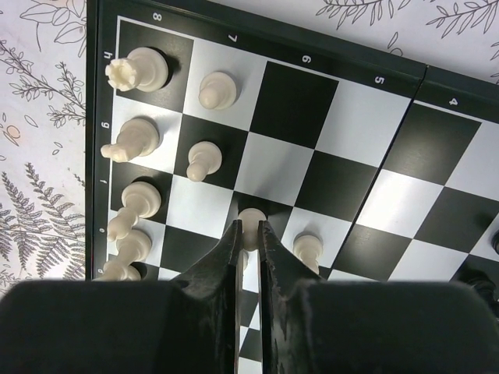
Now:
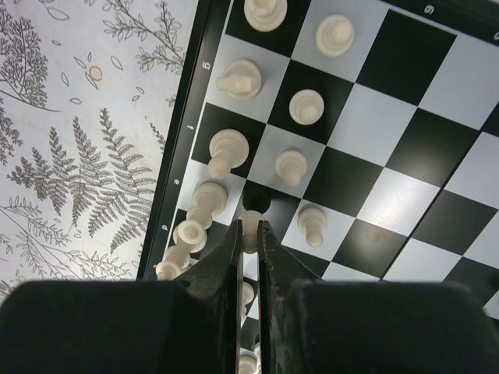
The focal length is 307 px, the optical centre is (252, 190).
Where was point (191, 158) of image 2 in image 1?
[110, 209]
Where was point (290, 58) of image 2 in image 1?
[182, 113]
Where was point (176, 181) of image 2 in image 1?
[101, 230]
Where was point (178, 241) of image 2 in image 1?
hidden
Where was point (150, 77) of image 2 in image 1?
[65, 132]
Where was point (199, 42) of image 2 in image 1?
[94, 105]
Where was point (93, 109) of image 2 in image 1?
[18, 164]
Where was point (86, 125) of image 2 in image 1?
[14, 179]
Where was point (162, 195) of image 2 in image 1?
[91, 242]
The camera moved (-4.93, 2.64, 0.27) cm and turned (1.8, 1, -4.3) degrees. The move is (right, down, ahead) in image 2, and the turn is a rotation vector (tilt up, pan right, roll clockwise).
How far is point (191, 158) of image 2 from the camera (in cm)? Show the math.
In image 1: (110, 209)
Lens distortion: small
Corrected for the turn = (110, 209) rotated by (-1.8, -1, 4.3) degrees = (102, 208)
Shift in x = 102 − 191 = -89 px
Pixels from centre = 102 − 252 = -150 px
Depth = (focal length × move right − pixels from centre × move ahead) / shift = (307 × (-4.93) − (-150) × 0.27) / (-89) = (-1513.51 − (-40.5)) / (-89) = -1473.01 / (-89) = 16.6 cm
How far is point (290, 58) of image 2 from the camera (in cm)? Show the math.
In image 1: (182, 113)
Lens distortion: small
Corrected for the turn = (182, 113) rotated by (-1.8, -1, 4.3) degrees = (183, 118)
Shift in x = 183 − 290 = -107 px
Pixels from centre = 183 − 252 = -69 px
Depth = (focal length × move right − pixels from centre × move ahead) / shift = (307 × (-4.93) − (-69) × 0.27) / (-107) = (-1513.51 − (-18.63)) / (-107) = -1494.88 / (-107) = 14.0 cm
